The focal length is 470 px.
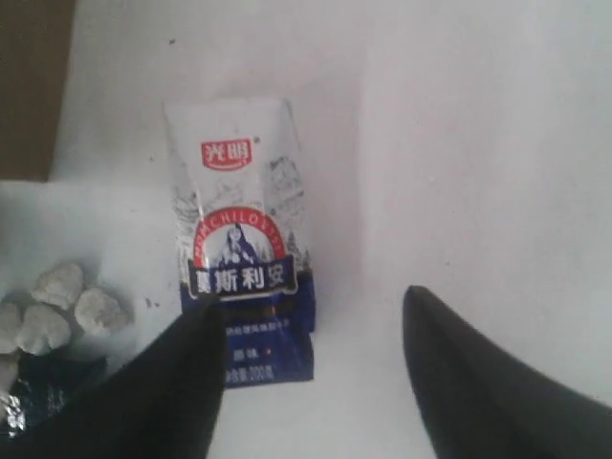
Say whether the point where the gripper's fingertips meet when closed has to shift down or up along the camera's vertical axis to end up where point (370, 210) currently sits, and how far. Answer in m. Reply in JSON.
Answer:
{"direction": "up", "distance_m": 0.031}

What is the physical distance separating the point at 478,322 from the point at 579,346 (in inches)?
1.91

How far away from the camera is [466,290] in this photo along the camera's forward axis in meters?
0.217

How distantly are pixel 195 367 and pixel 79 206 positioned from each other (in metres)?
0.142

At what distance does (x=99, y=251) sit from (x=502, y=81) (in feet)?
0.641

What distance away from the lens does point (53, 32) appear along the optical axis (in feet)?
0.658

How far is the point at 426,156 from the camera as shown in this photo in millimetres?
215

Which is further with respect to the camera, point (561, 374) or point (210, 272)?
point (561, 374)

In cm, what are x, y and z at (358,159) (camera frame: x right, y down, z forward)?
(2.4, -2.2, 21.3)

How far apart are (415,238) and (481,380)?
0.137m

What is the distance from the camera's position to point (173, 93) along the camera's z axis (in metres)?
0.208

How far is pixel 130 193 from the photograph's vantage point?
0.209m

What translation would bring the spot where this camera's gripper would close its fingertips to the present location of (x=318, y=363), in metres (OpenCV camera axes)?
(0.007, 0.039, 0.094)

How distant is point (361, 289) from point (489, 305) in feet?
0.193

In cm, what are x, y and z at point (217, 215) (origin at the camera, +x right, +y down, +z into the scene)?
(-3.0, 0.2, 16.2)

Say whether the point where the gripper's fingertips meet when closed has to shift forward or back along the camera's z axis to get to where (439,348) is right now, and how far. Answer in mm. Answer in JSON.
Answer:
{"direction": "back", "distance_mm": 27}

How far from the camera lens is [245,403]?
213mm

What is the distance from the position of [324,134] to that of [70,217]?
4.63 inches

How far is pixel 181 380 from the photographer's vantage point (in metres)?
0.084

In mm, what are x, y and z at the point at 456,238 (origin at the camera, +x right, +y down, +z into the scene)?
(69, 14, 216)

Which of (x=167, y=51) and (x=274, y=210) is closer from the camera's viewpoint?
(x=274, y=210)

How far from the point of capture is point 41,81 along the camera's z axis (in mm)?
196

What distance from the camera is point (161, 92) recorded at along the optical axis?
208 mm

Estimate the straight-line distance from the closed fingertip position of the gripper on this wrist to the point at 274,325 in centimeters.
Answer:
4.7

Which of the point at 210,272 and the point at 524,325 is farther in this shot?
the point at 524,325
